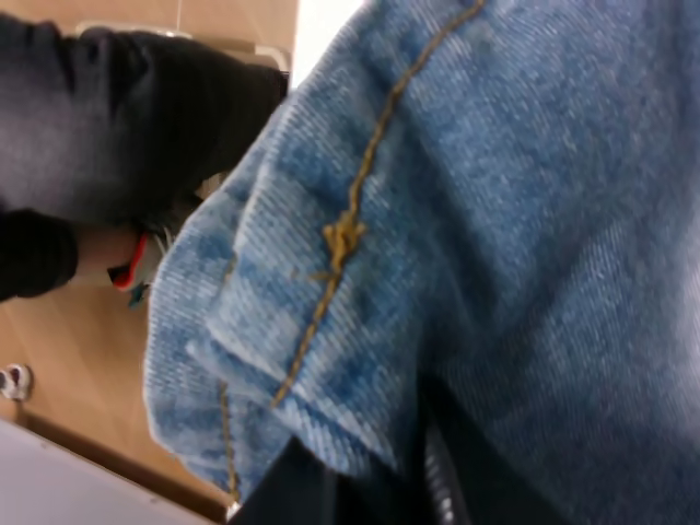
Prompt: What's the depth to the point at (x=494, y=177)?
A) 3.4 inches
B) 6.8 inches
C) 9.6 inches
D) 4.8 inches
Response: D

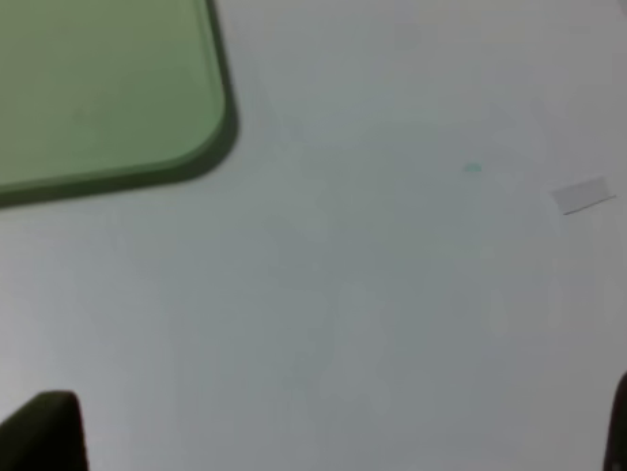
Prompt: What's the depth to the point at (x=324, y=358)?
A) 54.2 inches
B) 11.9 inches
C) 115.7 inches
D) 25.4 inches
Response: B

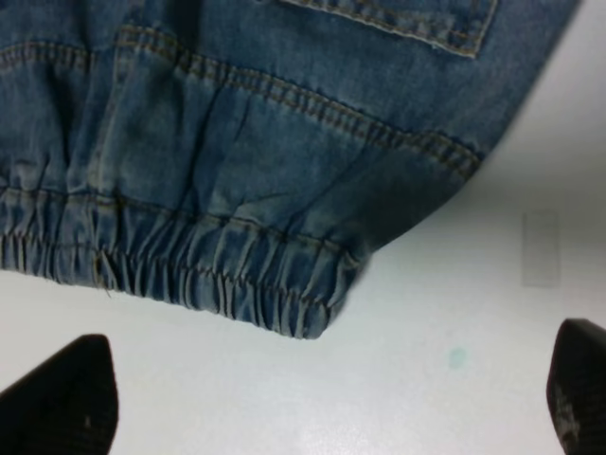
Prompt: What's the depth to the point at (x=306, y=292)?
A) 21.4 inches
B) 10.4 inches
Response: B

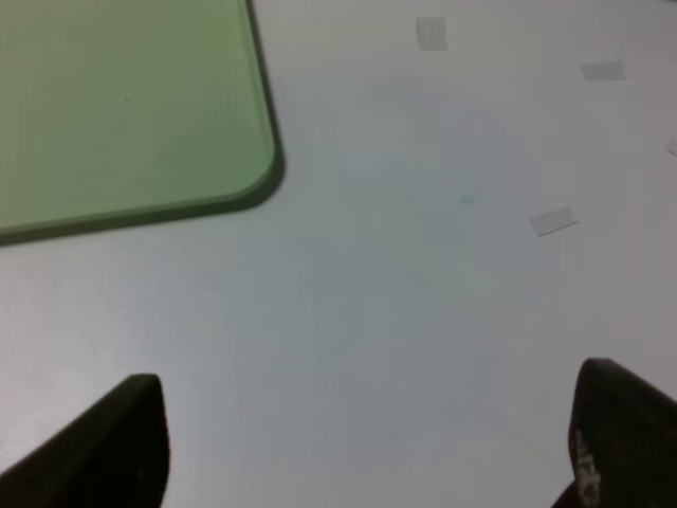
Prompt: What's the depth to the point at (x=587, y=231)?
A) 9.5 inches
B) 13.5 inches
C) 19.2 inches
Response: B

